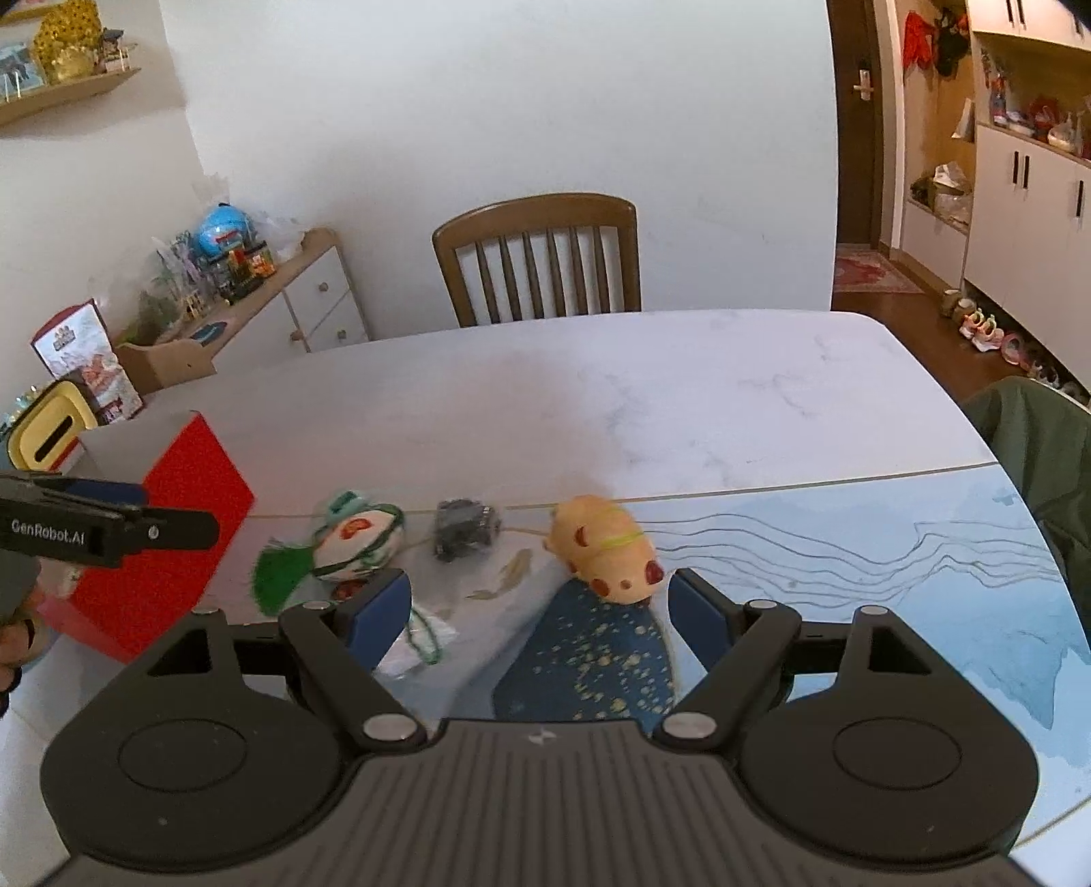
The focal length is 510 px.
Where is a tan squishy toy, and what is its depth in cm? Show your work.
Pixel: (596, 537)
Opposite edges: (558, 505), (655, 591)
Size in the image = √((655 − 558)² + (591 − 505)²) = 130 px
Physical size ≈ 7.7 cm
Depth = focal length × physical size / size in the image = 510 × 7.7 / 130 = 30.2 cm
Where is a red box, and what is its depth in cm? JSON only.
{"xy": [115, 611], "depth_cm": 26.3}
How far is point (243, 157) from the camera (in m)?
0.998
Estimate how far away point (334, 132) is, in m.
0.976
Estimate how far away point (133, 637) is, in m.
0.275
